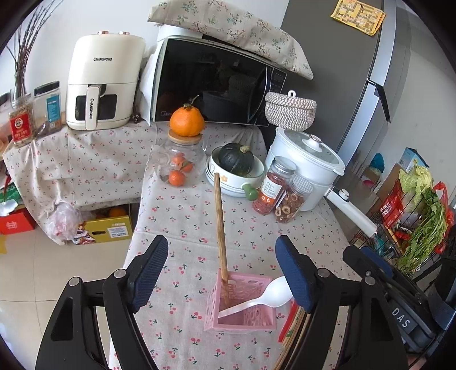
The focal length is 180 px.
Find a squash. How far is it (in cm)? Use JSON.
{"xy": [236, 158], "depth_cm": 43.7}
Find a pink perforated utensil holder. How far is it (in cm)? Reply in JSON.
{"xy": [244, 287], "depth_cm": 22.2}
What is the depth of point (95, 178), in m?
0.445
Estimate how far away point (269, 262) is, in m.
0.343
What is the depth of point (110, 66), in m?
0.296
